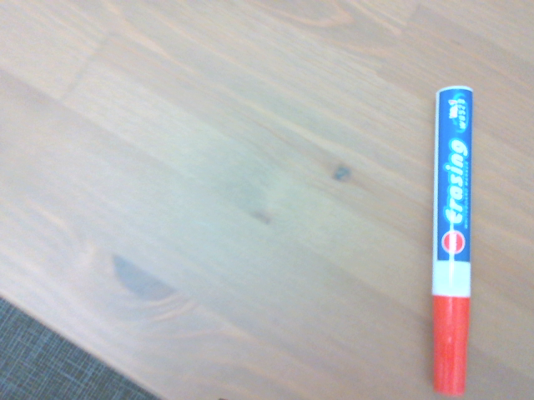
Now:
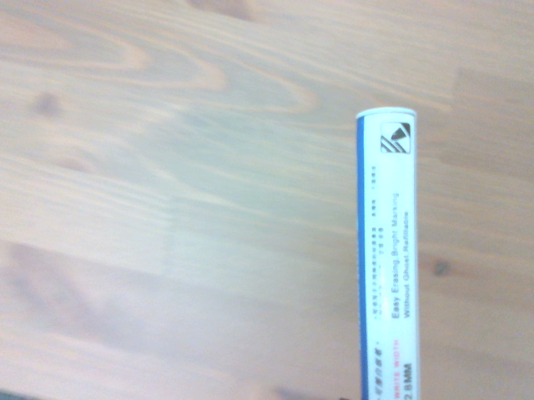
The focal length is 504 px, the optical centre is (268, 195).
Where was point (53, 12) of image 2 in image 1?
out of view
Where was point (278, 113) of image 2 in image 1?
out of view
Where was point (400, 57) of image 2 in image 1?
out of view
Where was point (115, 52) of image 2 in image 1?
out of view
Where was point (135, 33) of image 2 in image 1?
out of view
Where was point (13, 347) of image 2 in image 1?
out of view
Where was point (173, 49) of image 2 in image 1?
out of view
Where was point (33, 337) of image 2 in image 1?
out of view
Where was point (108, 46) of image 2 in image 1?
out of view
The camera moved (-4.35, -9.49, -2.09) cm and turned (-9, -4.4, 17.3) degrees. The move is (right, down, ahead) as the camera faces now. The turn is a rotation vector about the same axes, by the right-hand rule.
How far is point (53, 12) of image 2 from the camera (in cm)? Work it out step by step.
In image 1: out of view, so can't triangulate
Depth ~ 26.2 cm
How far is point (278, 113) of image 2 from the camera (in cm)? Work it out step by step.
In image 1: out of view, so can't triangulate
Depth ~ 25.8 cm
